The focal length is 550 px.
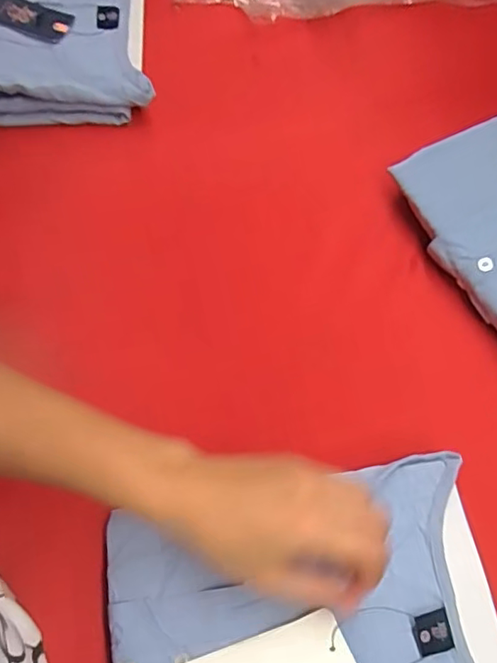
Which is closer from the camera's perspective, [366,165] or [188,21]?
[366,165]

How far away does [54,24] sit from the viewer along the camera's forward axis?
0.57 metres

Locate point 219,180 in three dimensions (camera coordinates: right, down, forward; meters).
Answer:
(-0.032, -0.139, 0.543)

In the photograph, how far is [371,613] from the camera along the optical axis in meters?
0.34

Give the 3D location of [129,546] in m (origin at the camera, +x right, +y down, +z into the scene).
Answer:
(-0.085, 0.153, 0.365)

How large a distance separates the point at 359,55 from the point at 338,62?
0.075 feet

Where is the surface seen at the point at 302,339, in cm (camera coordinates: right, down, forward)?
(4.8, 1.2, 53.8)

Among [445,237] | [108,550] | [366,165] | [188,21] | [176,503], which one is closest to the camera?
[176,503]

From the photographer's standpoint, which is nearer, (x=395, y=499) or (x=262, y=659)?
(x=262, y=659)

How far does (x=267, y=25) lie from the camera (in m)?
0.62

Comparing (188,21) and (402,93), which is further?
(188,21)

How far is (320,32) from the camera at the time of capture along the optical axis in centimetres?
61.7

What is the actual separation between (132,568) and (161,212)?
1.107 feet

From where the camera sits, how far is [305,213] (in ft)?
1.76

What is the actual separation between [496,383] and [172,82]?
1.375 ft

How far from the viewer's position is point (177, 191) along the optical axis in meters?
0.55

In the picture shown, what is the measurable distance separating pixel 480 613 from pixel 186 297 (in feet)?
1.22

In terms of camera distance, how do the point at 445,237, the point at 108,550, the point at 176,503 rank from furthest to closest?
the point at 445,237, the point at 108,550, the point at 176,503

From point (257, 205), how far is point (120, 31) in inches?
9.55

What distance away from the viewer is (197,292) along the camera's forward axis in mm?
563

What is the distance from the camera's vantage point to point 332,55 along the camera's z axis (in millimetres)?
590

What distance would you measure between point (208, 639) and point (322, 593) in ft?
0.30

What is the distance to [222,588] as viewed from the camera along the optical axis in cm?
33.9
